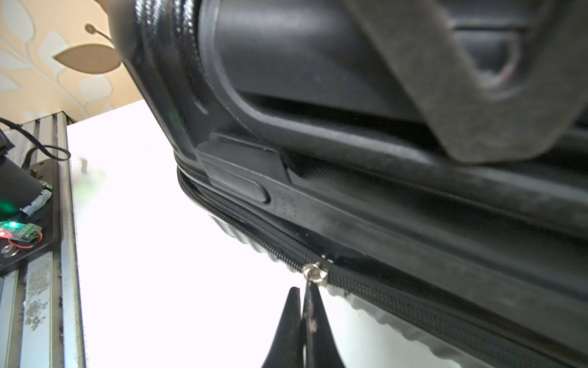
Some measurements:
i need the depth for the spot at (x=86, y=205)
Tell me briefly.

Estimated at 29.3 cm.

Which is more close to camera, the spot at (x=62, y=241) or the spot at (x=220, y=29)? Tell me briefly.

It's the spot at (x=220, y=29).

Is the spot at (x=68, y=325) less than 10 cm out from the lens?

No.

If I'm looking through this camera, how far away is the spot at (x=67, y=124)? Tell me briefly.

It's roughly 47.1 cm from the lens.

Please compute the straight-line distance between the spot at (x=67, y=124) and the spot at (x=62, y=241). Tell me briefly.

Somewhere around 37.4 cm.

